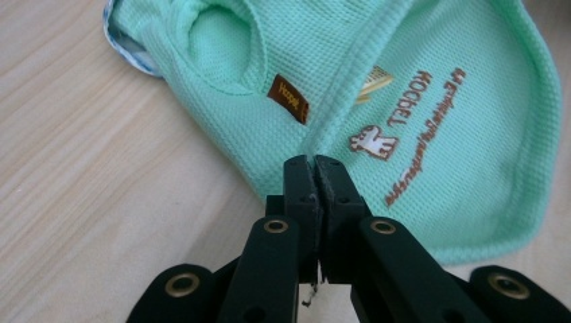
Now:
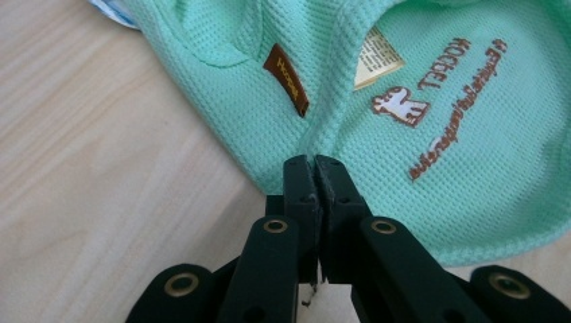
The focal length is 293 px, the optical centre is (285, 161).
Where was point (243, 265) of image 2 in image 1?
on the gripper
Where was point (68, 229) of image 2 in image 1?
[91, 308]
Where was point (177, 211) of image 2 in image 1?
hidden
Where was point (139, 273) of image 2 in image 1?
out of view
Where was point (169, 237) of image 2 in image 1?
hidden
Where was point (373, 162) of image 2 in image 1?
hidden
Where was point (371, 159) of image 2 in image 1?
hidden
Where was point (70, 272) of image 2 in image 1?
out of view
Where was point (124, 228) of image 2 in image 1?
hidden
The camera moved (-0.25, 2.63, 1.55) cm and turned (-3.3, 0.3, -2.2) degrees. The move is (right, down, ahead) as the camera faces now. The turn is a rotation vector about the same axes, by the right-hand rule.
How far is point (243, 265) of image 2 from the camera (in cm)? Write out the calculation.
Same point in image 1: it moves with the camera, so can't triangulate
Estimated depth ≈ 5.8 cm
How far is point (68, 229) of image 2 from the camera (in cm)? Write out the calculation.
Same point in image 1: (91, 308)
Lens distortion: small
Corrected for the turn = (91, 308) rotated by (3.3, -0.3, 2.2) degrees = (89, 281)
Shift in y = 281 - 229 = 52 px
Pixels from centre = 281 - 161 = 120 px
Depth = (focal length * move down - pixels from centre * move ahead) / shift = (293 * 2.63 - 120 * 1.55) / 52 = (770.59 - 186) / 52 = 584.59 / 52 = 11.2 cm
